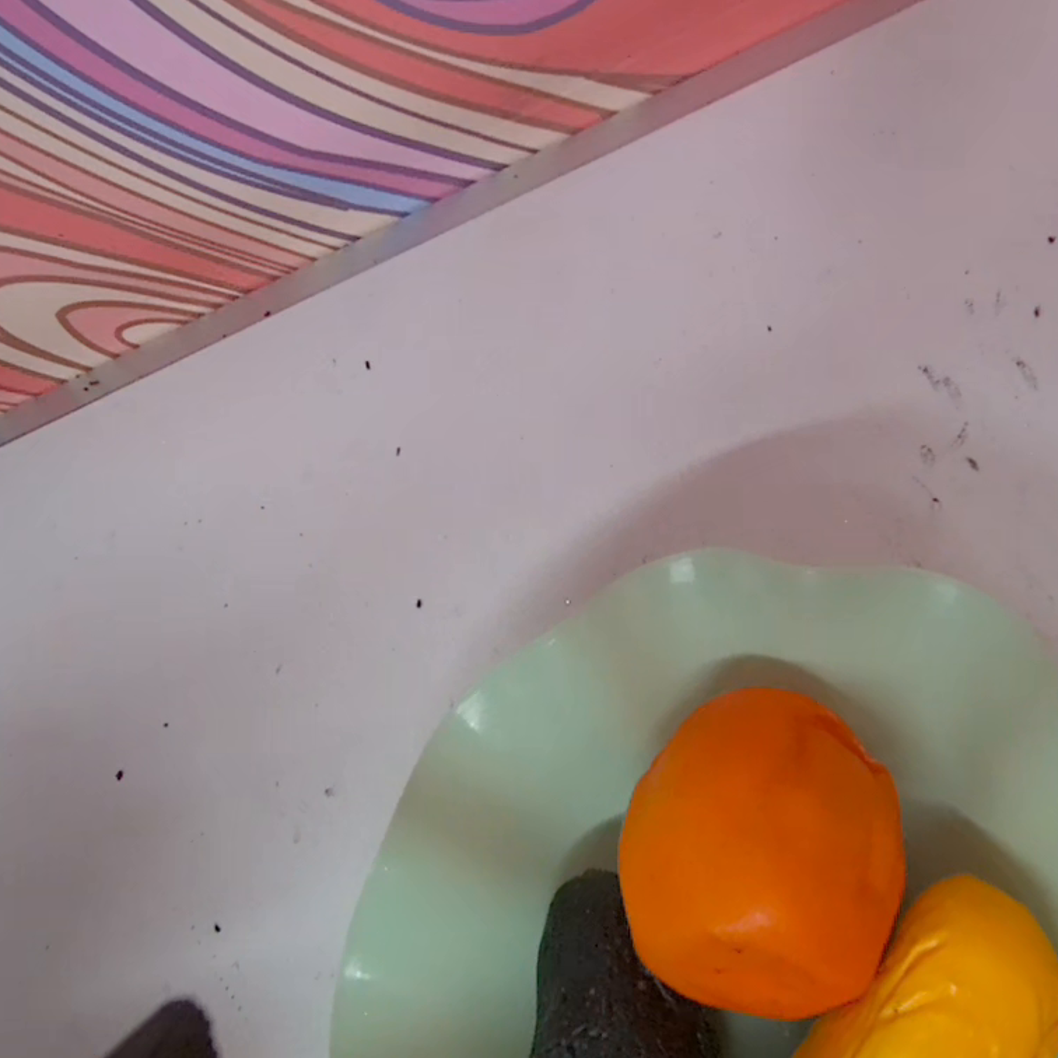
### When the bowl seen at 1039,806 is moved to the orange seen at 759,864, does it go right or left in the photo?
left

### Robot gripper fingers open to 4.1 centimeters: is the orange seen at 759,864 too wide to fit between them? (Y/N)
Y

